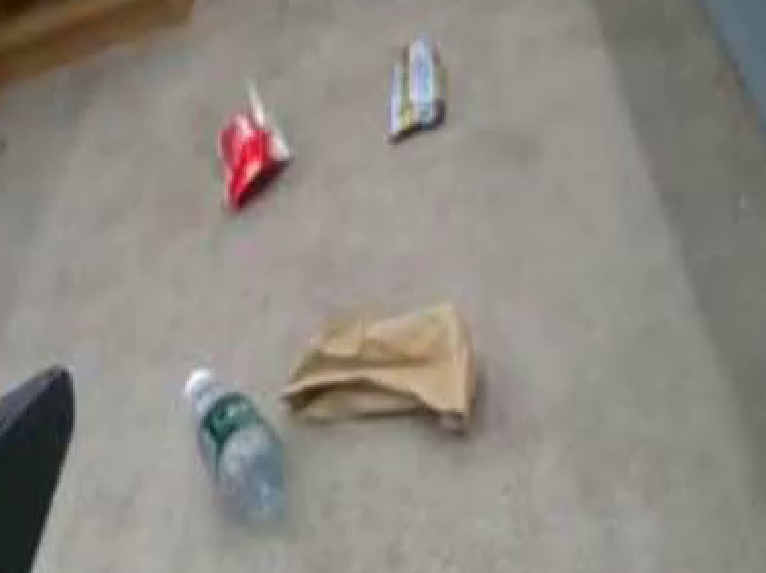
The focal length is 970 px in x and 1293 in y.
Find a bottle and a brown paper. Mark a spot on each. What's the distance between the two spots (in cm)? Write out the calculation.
Bottle: pixel (242, 454), depth ≈ 80.9 cm
Brown paper: pixel (366, 365), depth ≈ 86.4 cm
Offset across the image ≈ 11.4 cm
Depth offset = 86.4 - 80.9 = 5.5 cm
Distance = sqrt(offset across the image^2 + depth offset^2) = sqrt(11.4^2 + 5.5^2) = 12.7 cm
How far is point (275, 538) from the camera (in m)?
0.818
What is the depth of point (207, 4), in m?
1.780
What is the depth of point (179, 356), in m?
1.042
